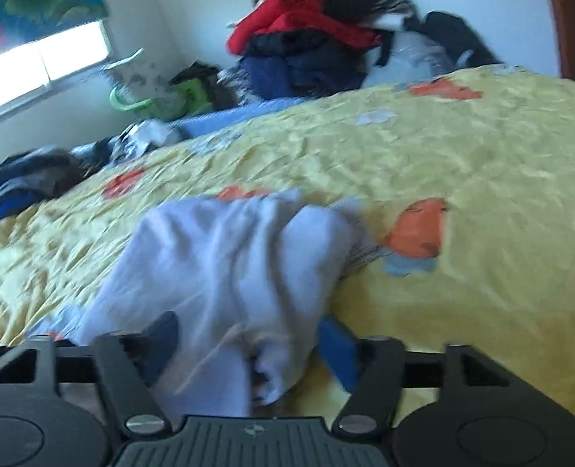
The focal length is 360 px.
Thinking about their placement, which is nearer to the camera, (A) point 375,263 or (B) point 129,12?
(A) point 375,263

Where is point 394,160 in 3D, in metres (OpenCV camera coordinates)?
(0.114, -0.077, 0.365)

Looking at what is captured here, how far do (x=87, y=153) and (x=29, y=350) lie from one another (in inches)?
48.88

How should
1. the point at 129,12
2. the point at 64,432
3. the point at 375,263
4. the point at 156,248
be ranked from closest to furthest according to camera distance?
the point at 64,432
the point at 375,263
the point at 156,248
the point at 129,12

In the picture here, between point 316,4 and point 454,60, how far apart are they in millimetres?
669

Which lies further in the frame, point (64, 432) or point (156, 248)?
point (156, 248)

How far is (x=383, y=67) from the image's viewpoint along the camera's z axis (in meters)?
1.437

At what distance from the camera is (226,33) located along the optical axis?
2.244m

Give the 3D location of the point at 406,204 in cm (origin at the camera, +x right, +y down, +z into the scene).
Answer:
(9.8, -2.4, 28.6)

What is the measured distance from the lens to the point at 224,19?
2180 mm

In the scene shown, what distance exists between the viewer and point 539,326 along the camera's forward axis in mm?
154

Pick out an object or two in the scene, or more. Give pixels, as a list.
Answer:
- garment (238, 259)

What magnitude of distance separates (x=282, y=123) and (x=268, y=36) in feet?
3.274

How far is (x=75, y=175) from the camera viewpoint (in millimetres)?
762

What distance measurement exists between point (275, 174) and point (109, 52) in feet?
7.867

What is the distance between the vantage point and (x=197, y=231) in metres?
0.292

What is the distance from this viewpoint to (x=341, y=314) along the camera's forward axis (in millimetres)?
208

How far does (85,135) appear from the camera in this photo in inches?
79.23
